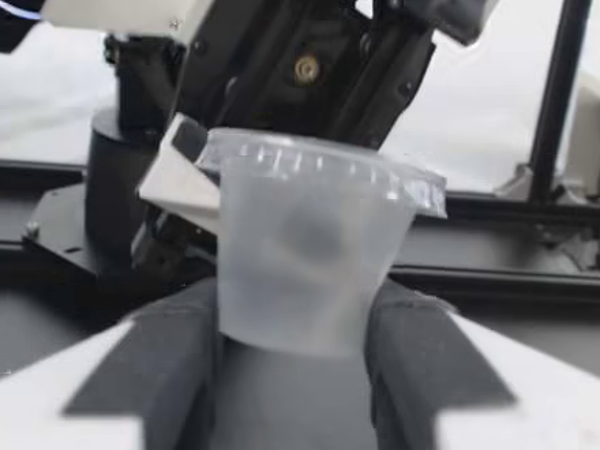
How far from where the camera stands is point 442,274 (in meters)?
0.608

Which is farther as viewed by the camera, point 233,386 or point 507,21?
point 507,21

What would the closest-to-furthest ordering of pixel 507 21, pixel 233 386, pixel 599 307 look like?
pixel 233 386
pixel 599 307
pixel 507 21

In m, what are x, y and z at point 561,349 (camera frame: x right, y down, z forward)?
(0.166, 0.079, 0.550)

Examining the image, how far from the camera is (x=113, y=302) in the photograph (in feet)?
1.782

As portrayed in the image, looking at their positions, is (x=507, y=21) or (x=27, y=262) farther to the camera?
(x=507, y=21)

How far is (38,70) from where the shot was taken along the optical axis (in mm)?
888

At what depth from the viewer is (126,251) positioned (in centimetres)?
56.7

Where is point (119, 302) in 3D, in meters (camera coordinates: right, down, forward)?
(-0.113, 0.048, 0.543)

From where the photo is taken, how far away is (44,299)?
0.541 meters

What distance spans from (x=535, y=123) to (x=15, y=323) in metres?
0.476

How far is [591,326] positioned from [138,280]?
0.302 meters

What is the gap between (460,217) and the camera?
0.761 metres

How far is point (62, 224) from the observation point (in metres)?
0.596

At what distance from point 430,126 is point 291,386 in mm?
458

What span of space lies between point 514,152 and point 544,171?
83mm

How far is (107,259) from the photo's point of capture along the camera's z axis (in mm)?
558

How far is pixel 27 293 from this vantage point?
1.788ft

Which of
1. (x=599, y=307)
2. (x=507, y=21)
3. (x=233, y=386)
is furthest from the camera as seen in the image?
(x=507, y=21)

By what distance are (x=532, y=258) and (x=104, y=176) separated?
339mm

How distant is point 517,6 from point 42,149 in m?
0.493

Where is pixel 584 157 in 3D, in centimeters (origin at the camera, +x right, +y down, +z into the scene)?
(43.4, -10.3, 133.3)
